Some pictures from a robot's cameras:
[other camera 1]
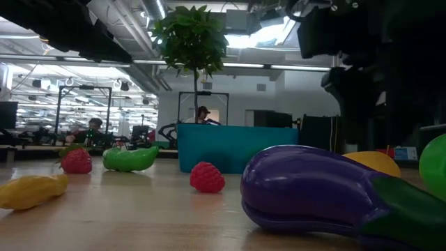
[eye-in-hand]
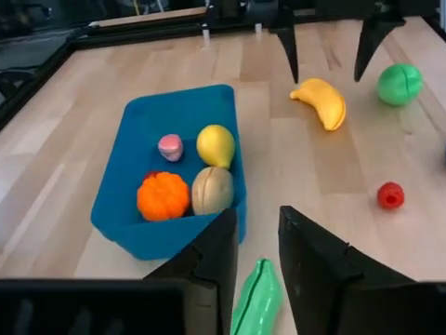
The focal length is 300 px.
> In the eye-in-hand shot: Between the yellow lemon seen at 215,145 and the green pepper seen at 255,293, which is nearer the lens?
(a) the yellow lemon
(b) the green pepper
b
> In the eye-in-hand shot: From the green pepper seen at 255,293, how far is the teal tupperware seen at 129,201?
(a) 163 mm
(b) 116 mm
a
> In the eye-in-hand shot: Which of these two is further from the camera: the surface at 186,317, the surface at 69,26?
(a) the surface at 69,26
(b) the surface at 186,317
a
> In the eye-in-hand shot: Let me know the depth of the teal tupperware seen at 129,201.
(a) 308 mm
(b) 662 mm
a
